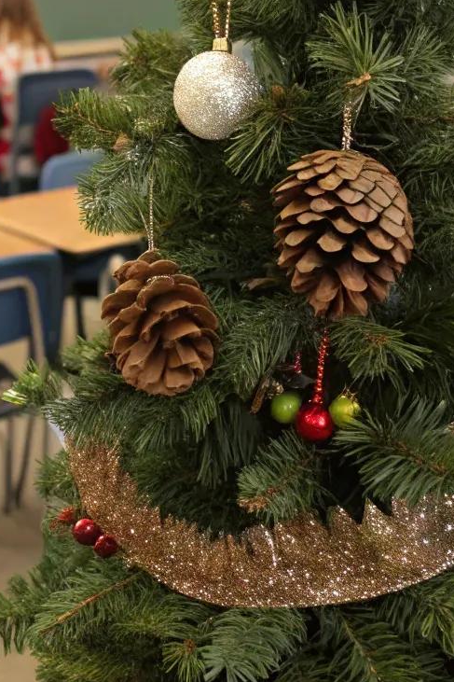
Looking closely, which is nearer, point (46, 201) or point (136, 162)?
point (136, 162)

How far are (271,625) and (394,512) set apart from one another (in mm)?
117

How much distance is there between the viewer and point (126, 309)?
798 millimetres

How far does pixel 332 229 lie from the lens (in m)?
0.75

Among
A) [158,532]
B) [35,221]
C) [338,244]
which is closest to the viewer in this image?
[338,244]

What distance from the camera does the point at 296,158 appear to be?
834mm

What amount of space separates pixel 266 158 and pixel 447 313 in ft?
0.59

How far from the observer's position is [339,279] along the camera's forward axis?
2.47 feet

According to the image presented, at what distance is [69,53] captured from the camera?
603cm

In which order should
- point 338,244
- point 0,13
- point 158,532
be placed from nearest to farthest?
point 338,244, point 158,532, point 0,13

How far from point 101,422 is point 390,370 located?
225mm

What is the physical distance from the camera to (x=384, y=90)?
0.77 meters

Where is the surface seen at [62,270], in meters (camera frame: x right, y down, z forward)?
(-0.40, -0.17, 2.70)

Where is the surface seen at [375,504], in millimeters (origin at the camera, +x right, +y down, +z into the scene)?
(112, 122, 869)

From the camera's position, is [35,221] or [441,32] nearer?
[441,32]

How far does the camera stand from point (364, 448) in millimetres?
823

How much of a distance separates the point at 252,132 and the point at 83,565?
394 millimetres

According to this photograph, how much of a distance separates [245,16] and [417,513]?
15.6 inches

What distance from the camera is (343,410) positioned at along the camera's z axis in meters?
0.81

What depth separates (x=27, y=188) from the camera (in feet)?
15.1

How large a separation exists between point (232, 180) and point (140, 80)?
14 centimetres

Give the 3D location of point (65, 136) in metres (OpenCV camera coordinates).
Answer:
(-0.14, -0.18, 0.95)

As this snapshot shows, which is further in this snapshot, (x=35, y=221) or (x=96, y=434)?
(x=35, y=221)
